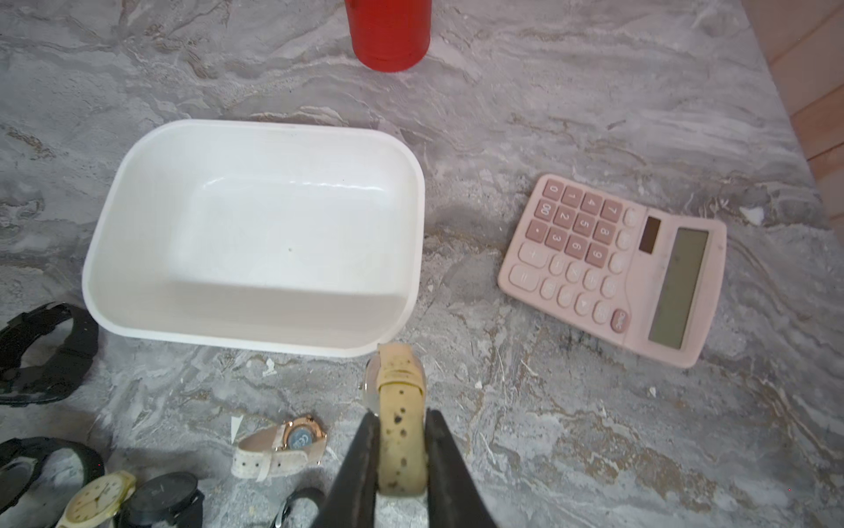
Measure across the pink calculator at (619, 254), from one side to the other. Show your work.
Real size ≈ 12.0 cm
Opposite edges: (593, 335), (636, 203)
Size in pixels = sqrt((636 - 593)^2 + (335 - 203)^2) = 139 px
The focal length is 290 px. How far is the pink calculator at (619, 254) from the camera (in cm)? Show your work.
Depth = focal length * real size / size in pixels = 290 * 12.0 / 139 = 25.0 cm
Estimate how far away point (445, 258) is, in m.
0.28
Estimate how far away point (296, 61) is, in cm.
34.9
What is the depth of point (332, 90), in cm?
33.5
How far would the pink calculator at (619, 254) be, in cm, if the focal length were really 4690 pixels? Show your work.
Depth = focal length * real size / size in pixels = 4690 * 12.0 / 139 = 404.9 cm
